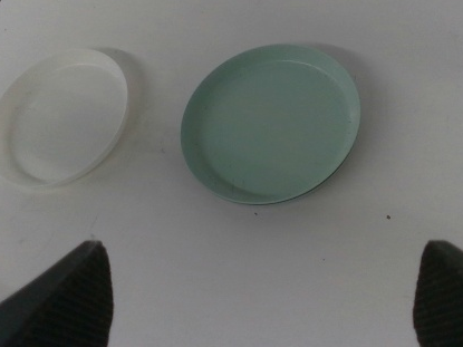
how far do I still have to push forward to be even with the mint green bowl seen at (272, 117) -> approximately 16.0 inches
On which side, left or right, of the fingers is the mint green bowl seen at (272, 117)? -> right
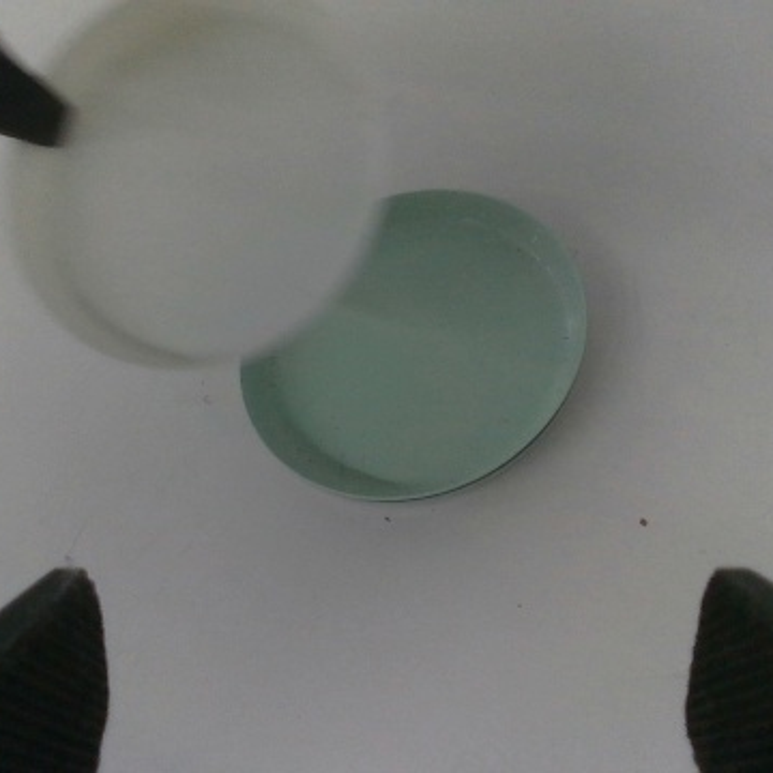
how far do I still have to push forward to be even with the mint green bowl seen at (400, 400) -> approximately 14.8 inches
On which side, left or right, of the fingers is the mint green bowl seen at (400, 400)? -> right
